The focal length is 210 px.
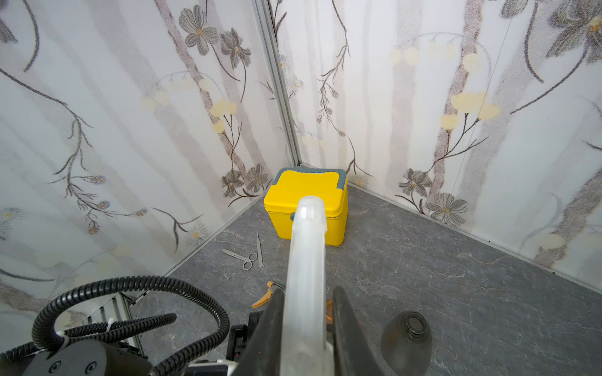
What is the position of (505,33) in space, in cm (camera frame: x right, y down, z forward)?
(34.3, -23.8, 36.2)

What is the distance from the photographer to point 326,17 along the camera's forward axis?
0.547 m

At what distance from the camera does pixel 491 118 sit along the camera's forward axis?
17.12 inches

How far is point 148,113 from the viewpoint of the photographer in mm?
533

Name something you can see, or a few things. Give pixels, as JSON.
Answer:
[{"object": "clear-whitish spray nozzle", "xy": [306, 254]}, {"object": "orange nozzle", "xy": [263, 299]}, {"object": "amber-orange ring", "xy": [328, 309]}]

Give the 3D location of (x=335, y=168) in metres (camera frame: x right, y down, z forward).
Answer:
(0.118, -0.054, 0.830)

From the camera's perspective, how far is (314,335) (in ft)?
0.266

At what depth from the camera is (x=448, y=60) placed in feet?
1.416

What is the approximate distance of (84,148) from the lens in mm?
472

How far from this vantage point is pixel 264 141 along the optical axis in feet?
2.686

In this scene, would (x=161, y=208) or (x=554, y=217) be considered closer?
(x=554, y=217)

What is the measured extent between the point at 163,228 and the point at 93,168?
0.757 feet

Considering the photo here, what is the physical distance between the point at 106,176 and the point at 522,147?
923 millimetres

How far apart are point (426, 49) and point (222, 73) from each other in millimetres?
534

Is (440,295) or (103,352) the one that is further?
(440,295)

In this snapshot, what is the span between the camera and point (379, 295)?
50.0cm

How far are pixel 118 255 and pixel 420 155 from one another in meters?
0.865

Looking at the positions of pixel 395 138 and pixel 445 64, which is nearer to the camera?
pixel 445 64
